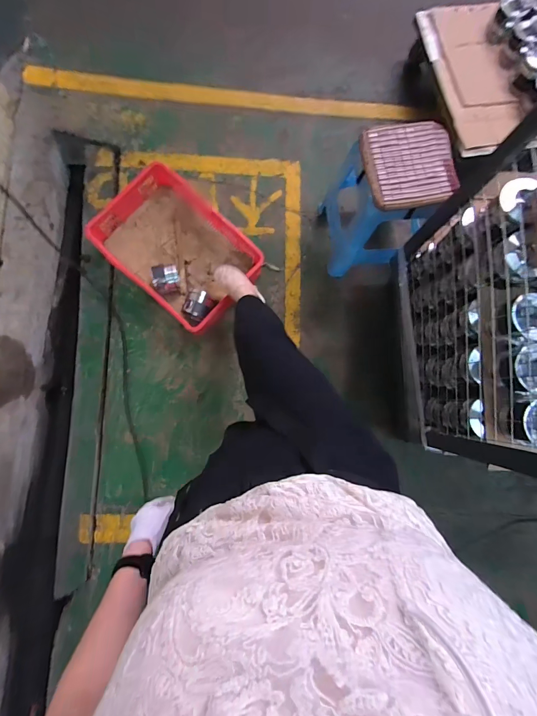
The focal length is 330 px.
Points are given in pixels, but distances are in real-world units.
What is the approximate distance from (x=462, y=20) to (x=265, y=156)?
1073 mm

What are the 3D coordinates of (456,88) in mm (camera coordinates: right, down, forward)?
(808, -1160, 1423)

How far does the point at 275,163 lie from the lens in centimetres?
152.7

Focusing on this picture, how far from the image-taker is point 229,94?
5.546 ft

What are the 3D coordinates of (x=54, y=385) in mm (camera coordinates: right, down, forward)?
(-1015, 131, 1568)

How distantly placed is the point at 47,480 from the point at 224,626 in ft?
5.52

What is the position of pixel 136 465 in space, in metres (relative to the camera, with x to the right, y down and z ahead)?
(-0.544, 0.441, 1.359)

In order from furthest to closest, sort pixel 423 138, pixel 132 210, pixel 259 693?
pixel 132 210 → pixel 423 138 → pixel 259 693

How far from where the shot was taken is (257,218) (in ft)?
4.89

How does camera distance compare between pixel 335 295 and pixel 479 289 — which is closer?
pixel 479 289

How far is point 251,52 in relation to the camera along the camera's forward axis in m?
1.68

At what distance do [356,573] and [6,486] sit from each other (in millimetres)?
1524

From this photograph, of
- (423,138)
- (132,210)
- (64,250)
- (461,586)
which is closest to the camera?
(461,586)

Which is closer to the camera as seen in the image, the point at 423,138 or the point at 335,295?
the point at 423,138

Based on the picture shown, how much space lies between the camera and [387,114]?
145.0 cm

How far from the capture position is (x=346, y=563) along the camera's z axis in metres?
0.22

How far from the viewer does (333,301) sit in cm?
146.3

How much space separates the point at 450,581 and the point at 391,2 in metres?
2.06

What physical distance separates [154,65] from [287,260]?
1.29 m

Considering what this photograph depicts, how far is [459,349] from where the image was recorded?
0.90 metres

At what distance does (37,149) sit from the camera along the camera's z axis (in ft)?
4.57

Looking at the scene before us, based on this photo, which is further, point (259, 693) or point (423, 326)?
point (423, 326)

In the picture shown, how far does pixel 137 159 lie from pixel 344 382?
1.35 meters
